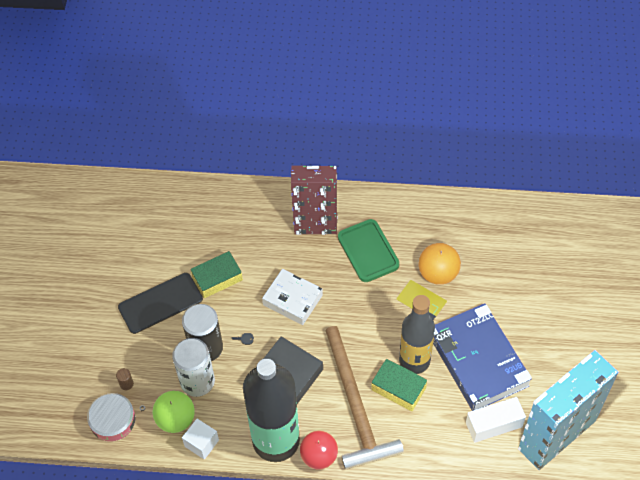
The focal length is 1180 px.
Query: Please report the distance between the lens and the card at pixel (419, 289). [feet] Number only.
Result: 7.6
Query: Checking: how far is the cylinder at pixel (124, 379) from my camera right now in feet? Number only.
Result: 7.2
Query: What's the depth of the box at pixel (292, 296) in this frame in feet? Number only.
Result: 7.5
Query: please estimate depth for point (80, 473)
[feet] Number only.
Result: 10.0
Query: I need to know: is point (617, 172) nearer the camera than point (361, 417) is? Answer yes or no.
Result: no
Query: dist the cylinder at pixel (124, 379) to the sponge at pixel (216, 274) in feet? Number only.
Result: 0.9
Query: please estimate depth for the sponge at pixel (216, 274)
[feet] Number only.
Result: 7.6
